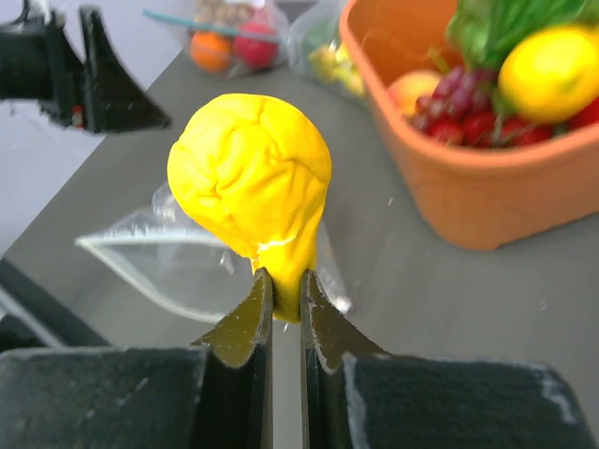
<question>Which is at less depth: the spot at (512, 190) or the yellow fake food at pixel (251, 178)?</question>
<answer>the yellow fake food at pixel (251, 178)</answer>
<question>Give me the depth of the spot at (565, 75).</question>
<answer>24.3 centimeters</answer>
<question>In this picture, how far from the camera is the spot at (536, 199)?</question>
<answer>26.7 centimeters</answer>
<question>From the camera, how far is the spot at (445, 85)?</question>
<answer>33.3 centimeters</answer>
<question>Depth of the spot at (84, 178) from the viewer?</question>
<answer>66.6 centimeters</answer>
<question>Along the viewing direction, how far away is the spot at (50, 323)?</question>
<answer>51.2 centimeters</answer>
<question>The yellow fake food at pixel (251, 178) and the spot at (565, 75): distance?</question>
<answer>24.8 centimeters</answer>
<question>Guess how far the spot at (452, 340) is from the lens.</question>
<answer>33.2 centimeters</answer>
